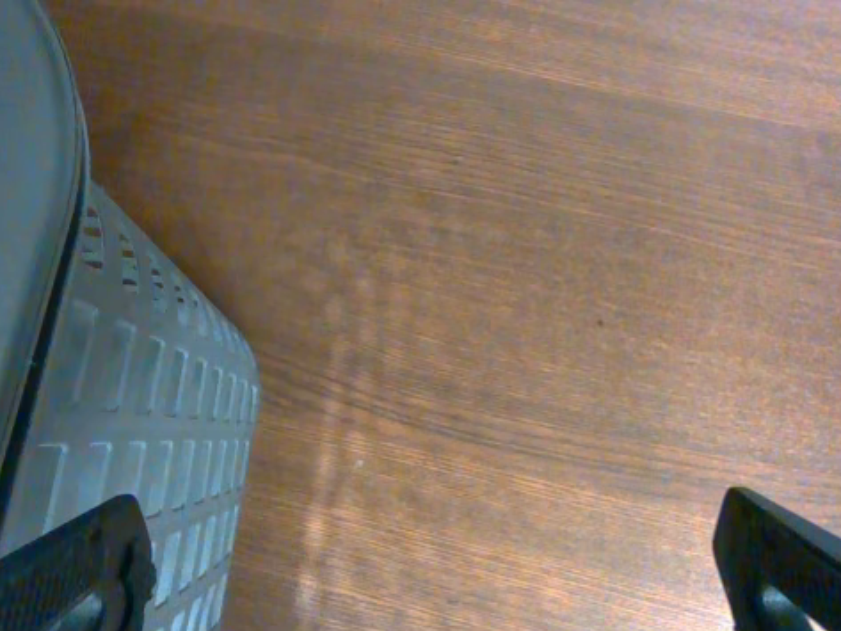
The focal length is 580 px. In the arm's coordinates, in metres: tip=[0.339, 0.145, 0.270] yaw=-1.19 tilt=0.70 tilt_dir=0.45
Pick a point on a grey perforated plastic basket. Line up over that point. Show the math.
Grey perforated plastic basket: at (64, 390)
Going straight down, the gripper lands at: (458, 480)
Gap right in the image ~ -0.098 m
Gap up in the image ~ 0.026 m
Image right, in the arm's axes = (cos(yaw), sin(yaw)) = (cos(-1.19), sin(-1.19)) = (0.372, -0.928)
Image up, in the arm's axes = (-sin(yaw), cos(yaw)) = (0.928, 0.372)
Move = gap right * image right + gap up * image up = -0.098 * (0.372, -0.928) + 0.026 * (0.928, 0.372) = (-0.012, 0.101) m
New position = tip + move = (0.339, 0.145) + (-0.012, 0.101) = (0.327, 0.246) m
Distance to move = sqrt((-0.012)**2 + 0.101**2) = 0.102 m
Lined up to begin with (within 0.02 m)? 0.102 >= 0.02, so no
